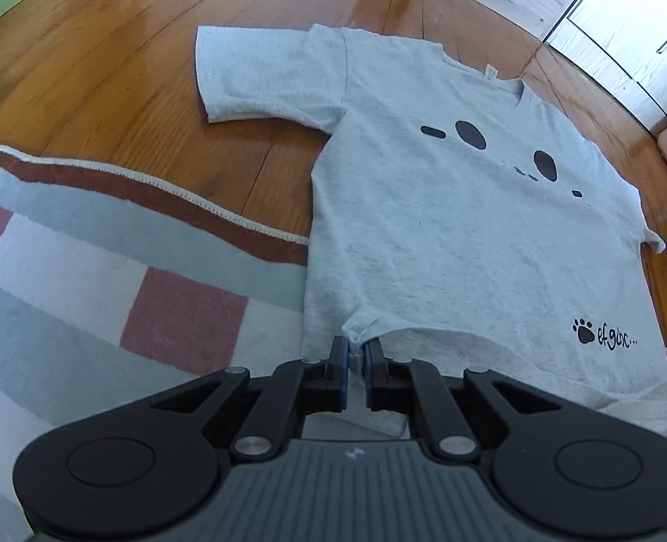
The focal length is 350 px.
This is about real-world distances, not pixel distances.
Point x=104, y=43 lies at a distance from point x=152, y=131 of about 19.7cm.
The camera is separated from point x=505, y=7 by 71.6cm.
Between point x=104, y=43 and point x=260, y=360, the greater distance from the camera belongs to point x=104, y=43.
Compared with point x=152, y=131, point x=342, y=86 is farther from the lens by 7.5cm.
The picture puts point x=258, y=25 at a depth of 35.0cm.
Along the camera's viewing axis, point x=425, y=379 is 9.2cm out.
